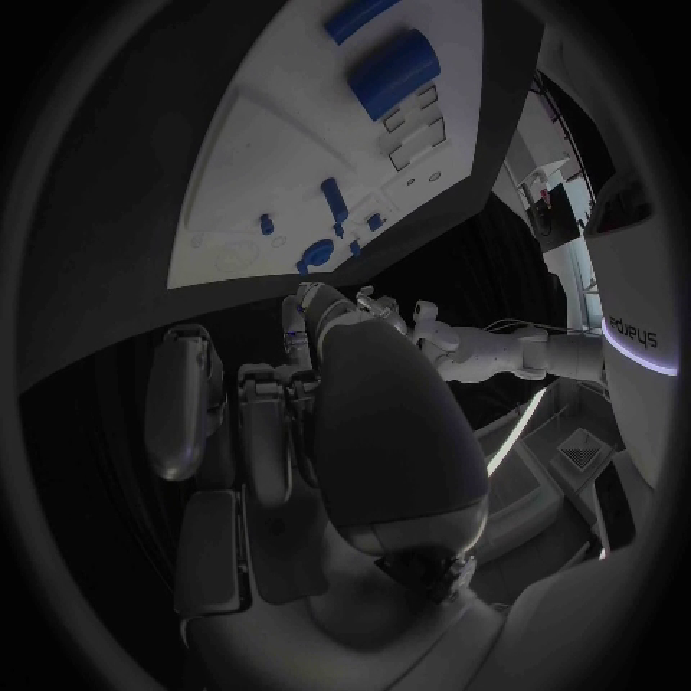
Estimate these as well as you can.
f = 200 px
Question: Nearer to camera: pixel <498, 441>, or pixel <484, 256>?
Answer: pixel <484, 256>

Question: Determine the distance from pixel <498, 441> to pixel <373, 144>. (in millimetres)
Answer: 2944 mm

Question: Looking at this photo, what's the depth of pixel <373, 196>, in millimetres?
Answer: 249 mm

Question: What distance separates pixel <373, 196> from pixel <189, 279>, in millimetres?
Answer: 276 mm

